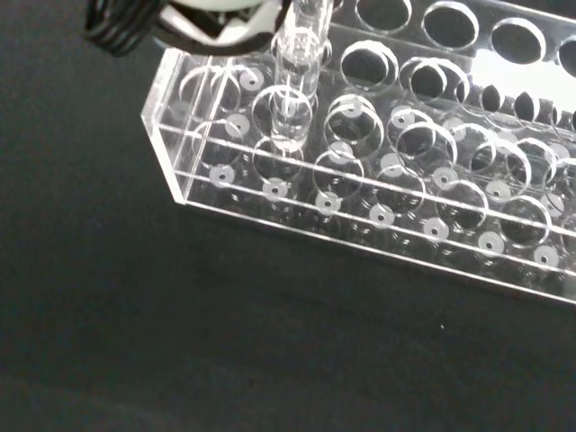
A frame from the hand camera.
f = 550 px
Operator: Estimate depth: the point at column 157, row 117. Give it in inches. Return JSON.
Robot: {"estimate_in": 6.7}
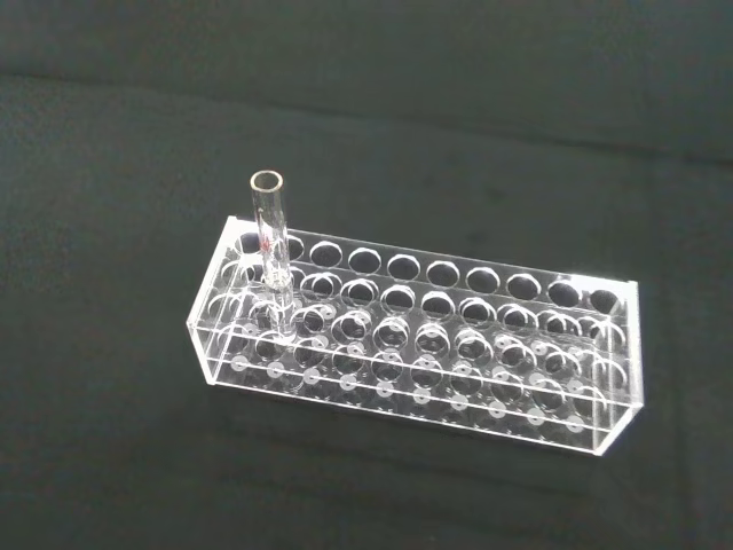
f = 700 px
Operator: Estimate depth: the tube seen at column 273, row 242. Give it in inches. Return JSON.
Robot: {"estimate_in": 14.8}
